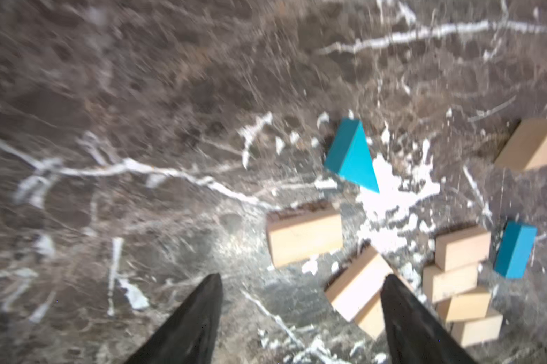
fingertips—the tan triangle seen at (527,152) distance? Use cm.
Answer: 26.2 cm
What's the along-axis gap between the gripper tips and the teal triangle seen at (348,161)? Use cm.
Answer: 8.3 cm
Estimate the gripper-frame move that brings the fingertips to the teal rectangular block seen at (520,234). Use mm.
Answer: 245 mm right, 102 mm down, 132 mm forward
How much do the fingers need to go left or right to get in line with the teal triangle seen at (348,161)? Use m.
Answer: 0.034 m right
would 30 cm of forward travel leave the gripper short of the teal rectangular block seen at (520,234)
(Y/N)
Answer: N
